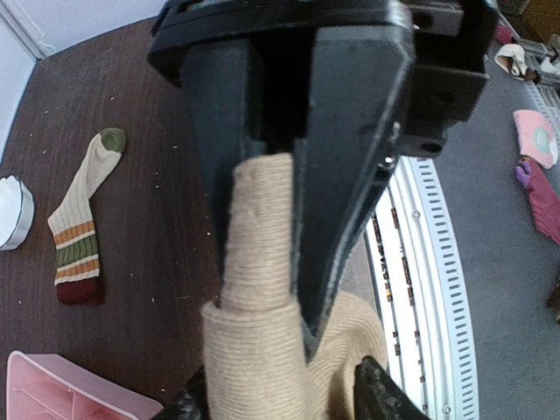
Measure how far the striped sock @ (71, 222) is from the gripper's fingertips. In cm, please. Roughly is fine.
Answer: It's 44 centimetres.
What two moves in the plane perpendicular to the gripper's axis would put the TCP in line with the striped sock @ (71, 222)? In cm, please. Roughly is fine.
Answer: Move the gripper 34 centimetres to the left and 7 centimetres down.
